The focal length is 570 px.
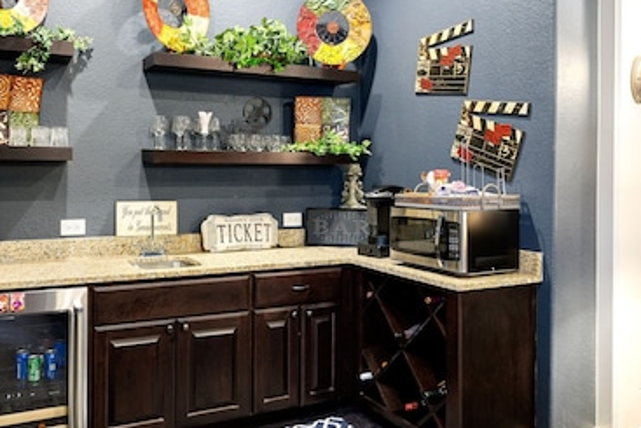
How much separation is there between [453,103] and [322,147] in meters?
0.82

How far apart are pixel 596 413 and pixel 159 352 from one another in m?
2.14

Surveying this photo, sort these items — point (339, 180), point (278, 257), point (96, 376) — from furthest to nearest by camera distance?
1. point (339, 180)
2. point (278, 257)
3. point (96, 376)

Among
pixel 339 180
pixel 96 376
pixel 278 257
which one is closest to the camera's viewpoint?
pixel 96 376

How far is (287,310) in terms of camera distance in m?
3.09

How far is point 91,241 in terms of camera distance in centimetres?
314

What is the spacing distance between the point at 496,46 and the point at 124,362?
2.43m

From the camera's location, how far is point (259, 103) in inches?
144

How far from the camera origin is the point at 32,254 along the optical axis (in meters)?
3.00

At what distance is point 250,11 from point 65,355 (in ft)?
7.67

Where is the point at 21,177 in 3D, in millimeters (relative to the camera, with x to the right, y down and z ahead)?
(-1639, -202, 2977)

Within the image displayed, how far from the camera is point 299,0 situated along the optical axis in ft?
12.4

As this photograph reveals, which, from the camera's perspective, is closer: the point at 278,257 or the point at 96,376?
the point at 96,376

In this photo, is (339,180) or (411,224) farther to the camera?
(339,180)

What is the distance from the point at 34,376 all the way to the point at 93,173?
1.15m

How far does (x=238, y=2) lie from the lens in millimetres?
3553

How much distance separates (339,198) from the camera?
4011 millimetres

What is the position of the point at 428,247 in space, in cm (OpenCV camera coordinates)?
(52, 16, 285)

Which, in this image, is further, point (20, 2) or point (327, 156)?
point (327, 156)

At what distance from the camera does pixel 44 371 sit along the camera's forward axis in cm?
261

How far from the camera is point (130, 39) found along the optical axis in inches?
127

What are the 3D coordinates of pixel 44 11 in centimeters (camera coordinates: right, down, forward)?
(-150, -110, 292)

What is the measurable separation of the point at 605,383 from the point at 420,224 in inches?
45.0
